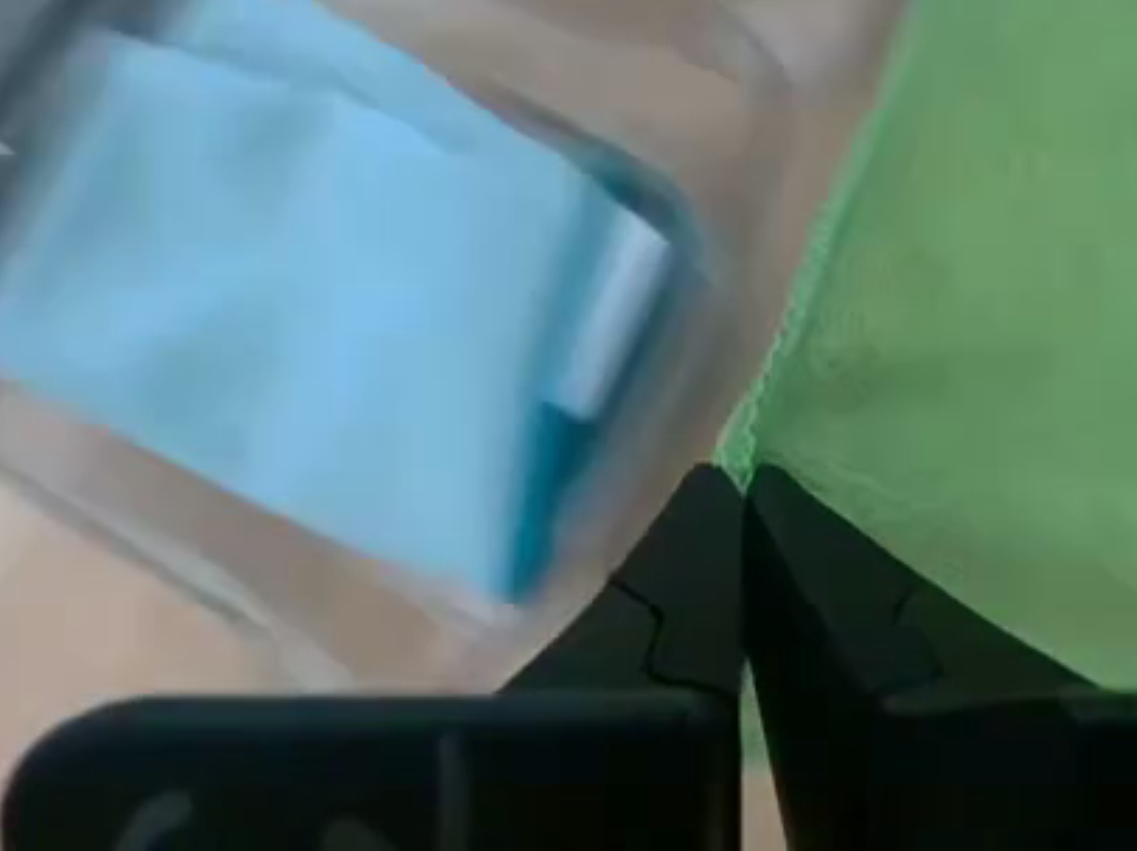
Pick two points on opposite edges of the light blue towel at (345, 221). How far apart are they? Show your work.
Physical size ≈ 13.6 cm
Edges: (215, 482), (423, 67)
Apparent size = √((423 - 215)² + (482 - 67)²) = 464 px
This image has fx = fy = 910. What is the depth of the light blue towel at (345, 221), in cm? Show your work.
Distance = focal length × physical size / apparent size = 910 × 13.6 / 464 = 26.7 cm
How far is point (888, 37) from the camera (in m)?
0.320
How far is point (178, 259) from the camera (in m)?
0.262
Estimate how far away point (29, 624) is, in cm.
29.0
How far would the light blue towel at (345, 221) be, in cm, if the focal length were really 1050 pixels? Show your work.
Distance = focal length × physical size / apparent size = 1050 × 13.6 / 464 = 30.8 cm
